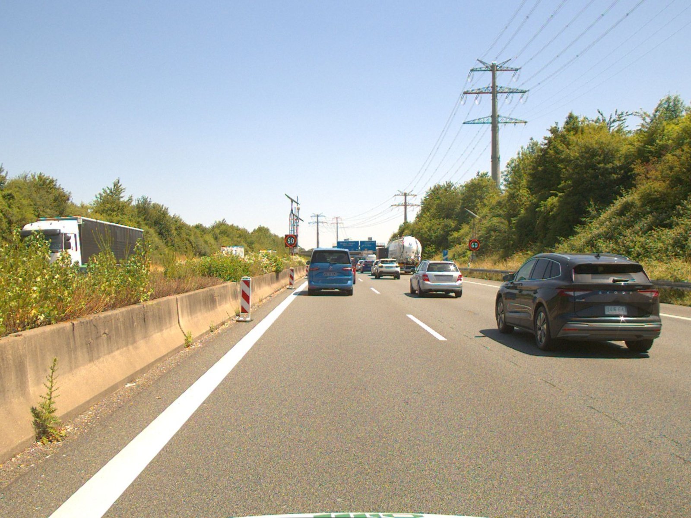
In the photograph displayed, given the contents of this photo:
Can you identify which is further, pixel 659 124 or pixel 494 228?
pixel 494 228

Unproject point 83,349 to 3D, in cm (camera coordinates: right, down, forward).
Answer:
(-272, 90, 720)

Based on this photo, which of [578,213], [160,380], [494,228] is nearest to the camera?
[160,380]

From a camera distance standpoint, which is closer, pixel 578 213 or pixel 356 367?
pixel 356 367

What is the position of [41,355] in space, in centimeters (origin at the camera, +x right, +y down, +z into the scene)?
(-270, 82, 616)

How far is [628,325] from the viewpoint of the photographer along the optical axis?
1079cm

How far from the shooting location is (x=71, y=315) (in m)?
7.09

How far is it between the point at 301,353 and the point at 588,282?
4.56m

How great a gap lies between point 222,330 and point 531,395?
8012 mm

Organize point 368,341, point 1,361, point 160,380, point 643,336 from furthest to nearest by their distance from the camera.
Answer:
1. point 368,341
2. point 643,336
3. point 160,380
4. point 1,361

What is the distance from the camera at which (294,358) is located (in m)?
10.5

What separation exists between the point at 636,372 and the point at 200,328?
751cm

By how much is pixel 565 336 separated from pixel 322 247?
718 inches

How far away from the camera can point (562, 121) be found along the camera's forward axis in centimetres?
6590

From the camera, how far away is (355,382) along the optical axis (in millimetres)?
8601

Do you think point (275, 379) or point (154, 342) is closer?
point (275, 379)

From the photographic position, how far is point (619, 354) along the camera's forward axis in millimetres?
11403

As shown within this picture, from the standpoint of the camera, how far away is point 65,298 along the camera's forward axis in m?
6.97

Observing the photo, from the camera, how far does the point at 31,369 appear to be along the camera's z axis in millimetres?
5890

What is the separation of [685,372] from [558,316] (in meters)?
2.10

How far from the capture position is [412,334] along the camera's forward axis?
46.0 ft

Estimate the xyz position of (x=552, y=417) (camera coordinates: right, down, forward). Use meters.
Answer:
(2.03, 1.48, 6.90)

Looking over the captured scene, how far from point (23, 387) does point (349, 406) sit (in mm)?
3159
